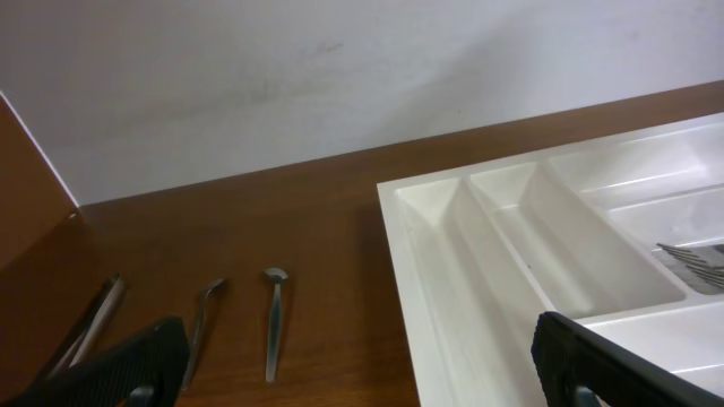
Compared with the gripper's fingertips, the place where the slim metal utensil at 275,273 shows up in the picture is higher.
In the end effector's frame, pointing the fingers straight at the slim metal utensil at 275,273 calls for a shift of 94 mm left and 166 mm down.
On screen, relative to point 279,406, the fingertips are higher.
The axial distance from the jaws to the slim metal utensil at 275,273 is 249 mm.
